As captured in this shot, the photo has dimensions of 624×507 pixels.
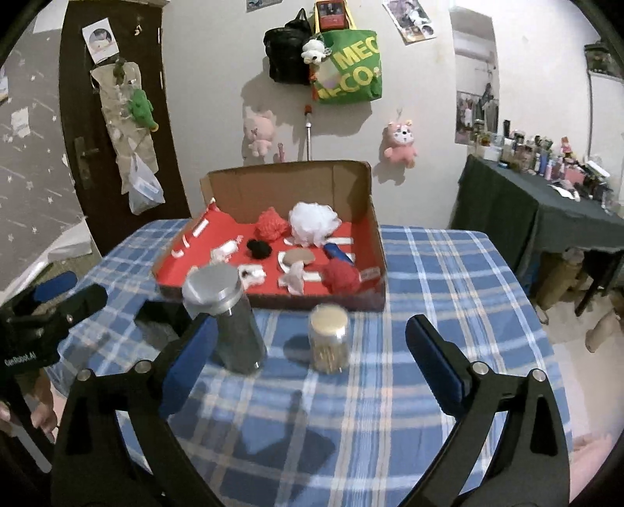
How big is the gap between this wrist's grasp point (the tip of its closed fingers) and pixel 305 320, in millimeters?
195

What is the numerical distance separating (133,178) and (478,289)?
1.426 meters

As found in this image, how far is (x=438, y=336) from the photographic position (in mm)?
83

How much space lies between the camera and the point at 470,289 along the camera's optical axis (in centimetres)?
32.2

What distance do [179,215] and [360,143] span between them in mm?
1295

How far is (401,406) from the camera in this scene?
199mm

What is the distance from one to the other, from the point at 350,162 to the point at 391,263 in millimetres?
214

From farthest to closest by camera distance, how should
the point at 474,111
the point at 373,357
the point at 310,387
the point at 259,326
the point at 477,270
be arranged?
1. the point at 474,111
2. the point at 477,270
3. the point at 259,326
4. the point at 373,357
5. the point at 310,387

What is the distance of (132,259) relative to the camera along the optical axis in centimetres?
47.8

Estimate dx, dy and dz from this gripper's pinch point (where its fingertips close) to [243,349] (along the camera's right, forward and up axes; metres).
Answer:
(-0.069, 0.097, -0.067)

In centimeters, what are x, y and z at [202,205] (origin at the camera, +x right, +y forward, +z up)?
(-78.0, 161.1, 31.2)

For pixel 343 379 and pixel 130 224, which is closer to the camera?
pixel 343 379

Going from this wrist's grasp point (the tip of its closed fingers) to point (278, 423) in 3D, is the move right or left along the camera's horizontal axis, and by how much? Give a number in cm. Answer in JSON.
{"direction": "left", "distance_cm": 3.4}

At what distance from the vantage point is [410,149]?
3.605ft

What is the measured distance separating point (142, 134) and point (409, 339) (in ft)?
5.013

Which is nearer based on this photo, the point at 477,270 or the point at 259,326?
the point at 259,326

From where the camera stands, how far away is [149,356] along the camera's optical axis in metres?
0.262

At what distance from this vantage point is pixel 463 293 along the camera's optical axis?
32.0 centimetres

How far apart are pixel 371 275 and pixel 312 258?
0.406ft

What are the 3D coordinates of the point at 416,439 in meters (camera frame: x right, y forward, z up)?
(0.104, 0.163, -0.187)

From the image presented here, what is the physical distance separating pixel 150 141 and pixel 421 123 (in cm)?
154.8

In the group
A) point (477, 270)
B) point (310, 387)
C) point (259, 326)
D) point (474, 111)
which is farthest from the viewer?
point (474, 111)

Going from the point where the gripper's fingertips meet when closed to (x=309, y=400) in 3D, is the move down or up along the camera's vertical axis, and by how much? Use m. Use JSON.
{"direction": "down", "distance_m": 0.125}

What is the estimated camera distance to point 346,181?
0.480 metres

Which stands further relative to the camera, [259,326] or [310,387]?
[259,326]

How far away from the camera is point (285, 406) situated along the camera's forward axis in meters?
0.214

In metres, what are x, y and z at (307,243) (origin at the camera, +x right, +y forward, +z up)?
(-0.004, 0.462, 0.009)
